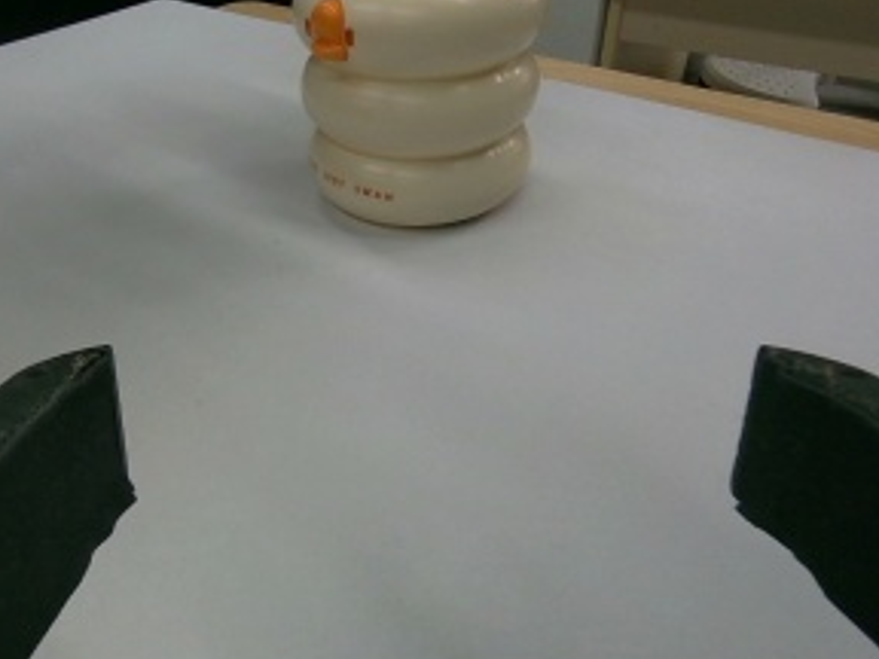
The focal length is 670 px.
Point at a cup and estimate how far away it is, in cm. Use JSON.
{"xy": [419, 77], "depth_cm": 24.8}
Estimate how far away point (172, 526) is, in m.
0.183
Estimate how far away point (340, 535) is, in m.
0.178
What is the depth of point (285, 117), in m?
0.400
